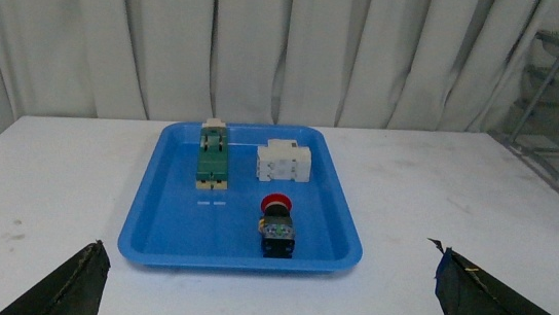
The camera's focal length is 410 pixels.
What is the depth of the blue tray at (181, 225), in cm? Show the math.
Actual size ≈ 25.9 cm
Edge pixels: (136, 193), (345, 200)
Apparent size = √((345 − 136)² + (200 − 193)²) = 209 px
Distance = focal length × actual size / apparent size = 410 × 25.9 / 209 = 50.8 cm
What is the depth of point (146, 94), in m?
0.732
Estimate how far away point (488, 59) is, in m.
0.649
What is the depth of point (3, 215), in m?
0.524
